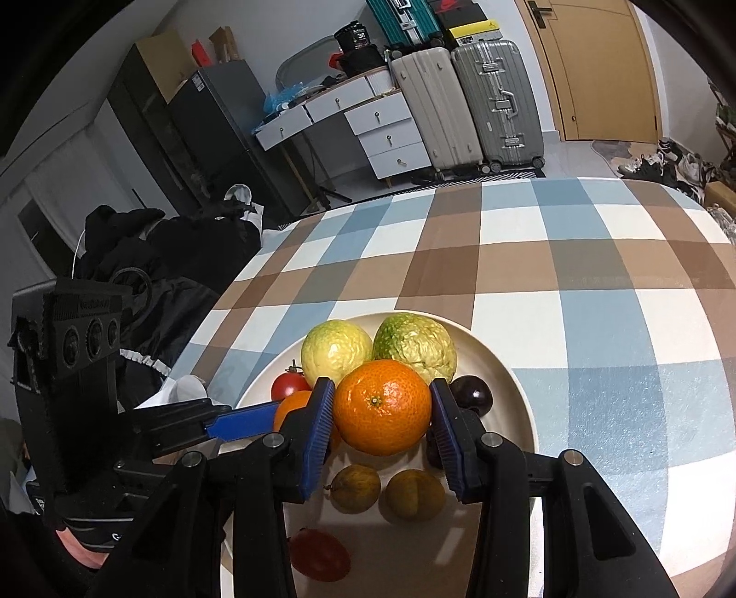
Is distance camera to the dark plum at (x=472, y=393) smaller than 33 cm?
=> yes
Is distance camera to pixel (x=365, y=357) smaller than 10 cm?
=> no
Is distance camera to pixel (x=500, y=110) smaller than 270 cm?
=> yes
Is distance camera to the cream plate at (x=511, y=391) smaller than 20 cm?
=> yes
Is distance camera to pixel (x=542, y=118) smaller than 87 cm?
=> no
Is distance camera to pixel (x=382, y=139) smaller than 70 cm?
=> no
